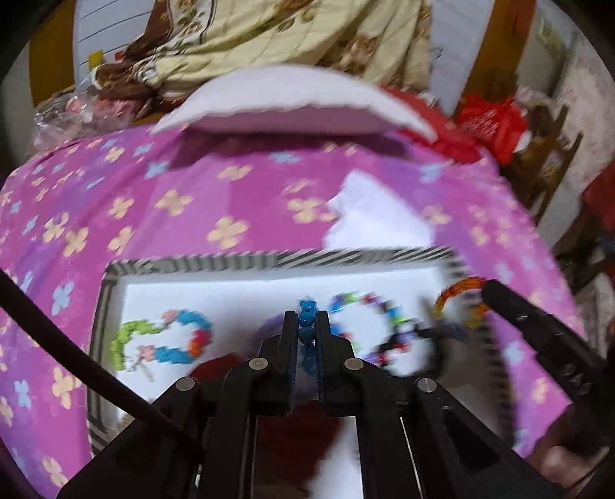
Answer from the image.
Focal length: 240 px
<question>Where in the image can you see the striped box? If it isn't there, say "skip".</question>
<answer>(269, 260)</answer>
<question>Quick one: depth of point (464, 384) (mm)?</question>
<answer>162</answer>
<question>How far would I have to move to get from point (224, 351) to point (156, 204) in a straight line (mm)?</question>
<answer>186</answer>
